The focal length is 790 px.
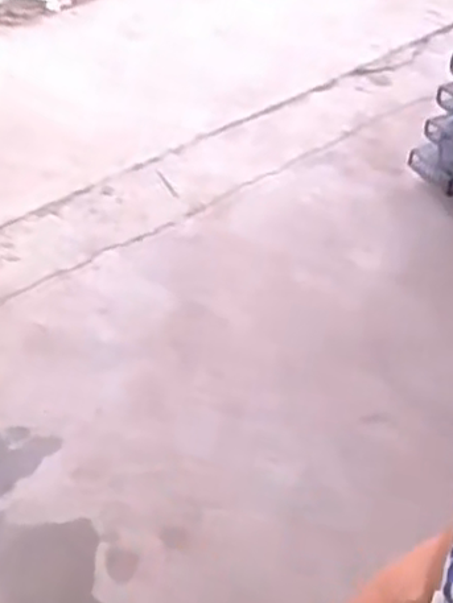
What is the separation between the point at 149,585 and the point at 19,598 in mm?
191

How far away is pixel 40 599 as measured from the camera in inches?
44.86

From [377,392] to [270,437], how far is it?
222 mm

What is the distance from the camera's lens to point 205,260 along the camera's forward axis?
160.4cm

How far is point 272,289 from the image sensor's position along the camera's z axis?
62.58 inches

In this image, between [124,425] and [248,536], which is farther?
[124,425]

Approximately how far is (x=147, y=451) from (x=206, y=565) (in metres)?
0.216

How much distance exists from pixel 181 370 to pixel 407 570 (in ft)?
3.500

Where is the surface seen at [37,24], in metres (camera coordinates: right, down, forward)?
(-0.660, -0.970, 2.728)

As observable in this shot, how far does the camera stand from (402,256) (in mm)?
1679

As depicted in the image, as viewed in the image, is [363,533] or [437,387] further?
[437,387]

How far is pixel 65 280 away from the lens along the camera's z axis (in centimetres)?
162.0

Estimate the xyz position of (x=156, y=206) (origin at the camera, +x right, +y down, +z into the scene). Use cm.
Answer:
(-16.6, -22.5, 186.9)

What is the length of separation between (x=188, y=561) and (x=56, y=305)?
618mm

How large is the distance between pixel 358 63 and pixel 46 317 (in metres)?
1.180

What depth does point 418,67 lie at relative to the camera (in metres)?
2.197

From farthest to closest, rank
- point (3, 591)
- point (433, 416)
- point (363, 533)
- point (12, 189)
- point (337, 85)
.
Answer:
point (337, 85) → point (12, 189) → point (433, 416) → point (363, 533) → point (3, 591)

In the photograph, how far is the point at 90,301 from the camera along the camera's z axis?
1.584m

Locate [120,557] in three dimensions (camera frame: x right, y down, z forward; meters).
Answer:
(-0.160, 0.386, 1.190)

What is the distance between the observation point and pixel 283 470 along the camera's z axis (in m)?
1.319

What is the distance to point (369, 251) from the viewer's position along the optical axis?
1.674 meters

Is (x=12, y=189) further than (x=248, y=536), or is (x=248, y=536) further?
(x=12, y=189)

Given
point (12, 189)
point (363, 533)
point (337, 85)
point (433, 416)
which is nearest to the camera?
point (363, 533)
